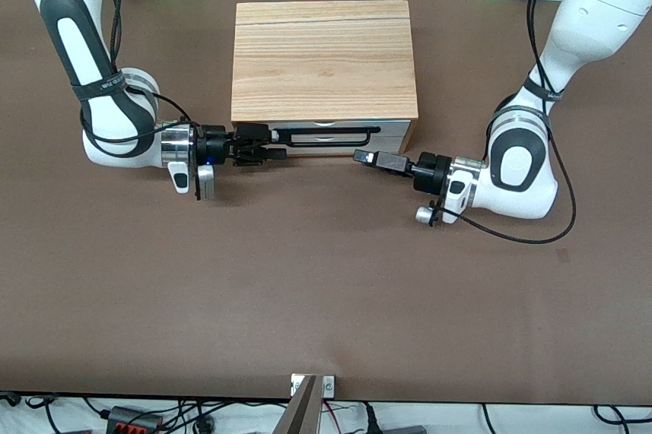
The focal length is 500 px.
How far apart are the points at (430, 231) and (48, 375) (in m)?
0.82
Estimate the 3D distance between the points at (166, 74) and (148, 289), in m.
0.50
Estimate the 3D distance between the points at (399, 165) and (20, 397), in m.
0.86
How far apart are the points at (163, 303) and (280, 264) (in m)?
0.25
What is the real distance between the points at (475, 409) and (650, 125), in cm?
74.8
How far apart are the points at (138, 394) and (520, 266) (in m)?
0.81
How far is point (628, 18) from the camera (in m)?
0.67
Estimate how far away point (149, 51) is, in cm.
121.0
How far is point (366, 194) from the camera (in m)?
1.09
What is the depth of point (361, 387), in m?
0.96
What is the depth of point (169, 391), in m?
0.96
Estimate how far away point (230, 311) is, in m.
1.01
